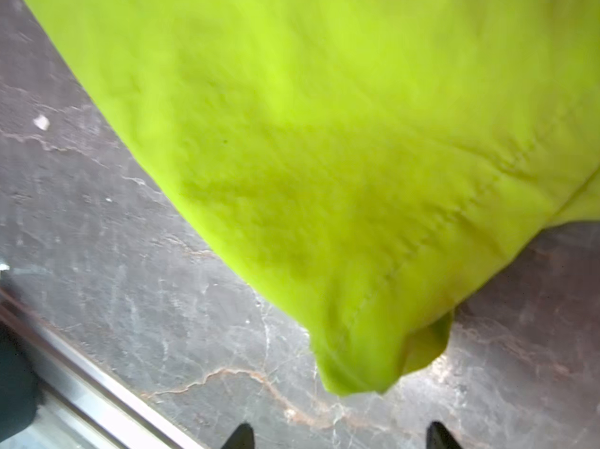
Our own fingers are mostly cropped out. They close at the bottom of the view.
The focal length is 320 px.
Input: Please state the horizontal and vertical adjustment that aligns the gripper's axis with the green cloth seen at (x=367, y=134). Reply in plain English.
Output: 1.3 cm to the right and 7.5 cm up in the gripper's frame.
Input: How far ahead of the fingertips is the green cloth, measured along the gripper's pointing direction? Reply in plain English.
Output: Still 5.9 cm.
